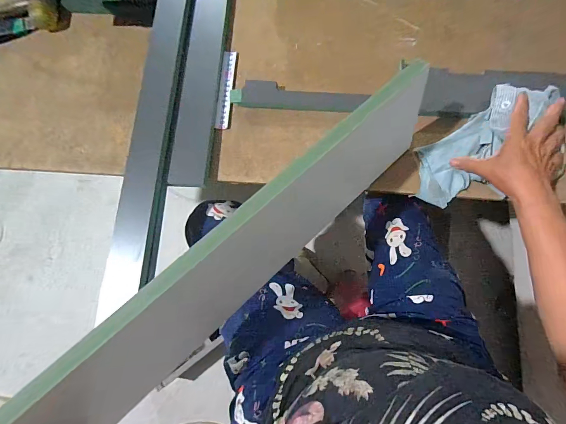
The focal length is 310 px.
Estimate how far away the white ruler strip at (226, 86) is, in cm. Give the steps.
Opposite edges: (231, 51), (222, 130)
Real size ≈ 13.4 cm
Apparent size = √((231 − 222)² + (130 − 51)²) = 80 px
Distance = focal length × real size / apparent size = 310 × 13.4 / 80 = 51.9 cm
